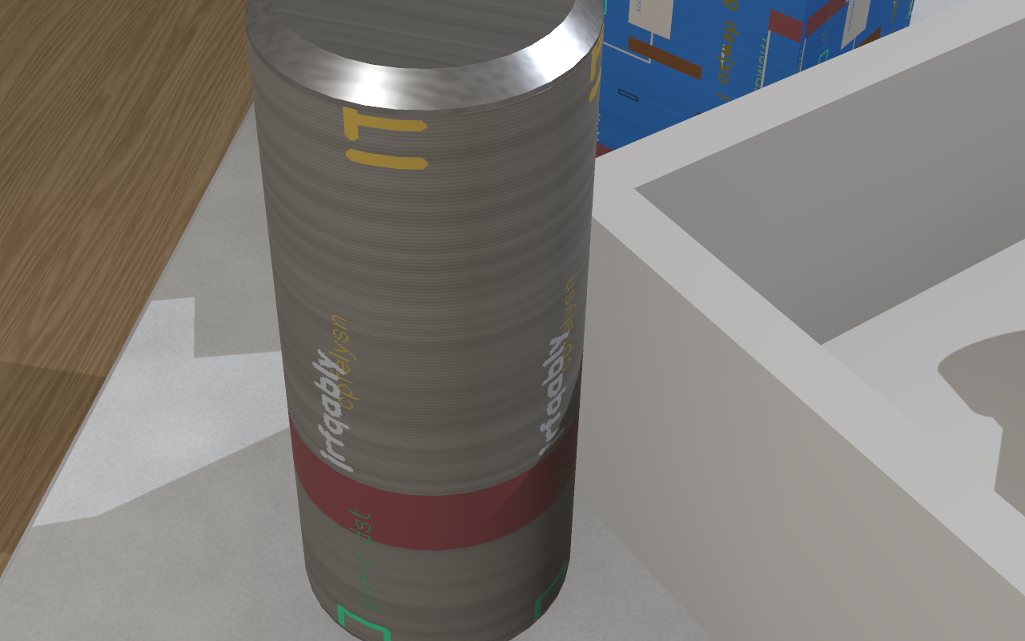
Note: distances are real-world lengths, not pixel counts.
How far is the spot at column 602, row 131 to the spot at column 697, row 4? A rough figure will do.
The spot at column 697, row 4 lies at a distance from the spot at column 602, row 131 of about 53 mm.
What is the Euclidean distance between the spot at column 544, row 344 and the spot at column 610, row 257? A rough figure will do.
The vector from the spot at column 544, row 344 to the spot at column 610, row 257 has a length of 36 mm.
Is the spot at column 1, row 399 nearer the camera than the spot at column 872, row 375, or is it the reverse?
Weighing the spot at column 1, row 399 against the spot at column 872, row 375 for camera distance, the nearer is the spot at column 872, row 375.
What is the depth value of the spot at column 544, row 344? A rough figure will do.
The picture puts the spot at column 544, row 344 at a depth of 263 mm.
I want to know how far the spot at column 610, row 257 is from the camera. A rough figure will do.
The camera depth at the spot at column 610, row 257 is 293 mm.
Which is closer to where the photo was taken from, the spot at column 477, row 339 or the spot at column 602, row 131?
Weighing the spot at column 477, row 339 against the spot at column 602, row 131 for camera distance, the nearer is the spot at column 477, row 339.
Please report the distance between the lens and the spot at column 697, row 4. A rough figure will do.
Measured from the camera, the spot at column 697, row 4 is 377 mm away.
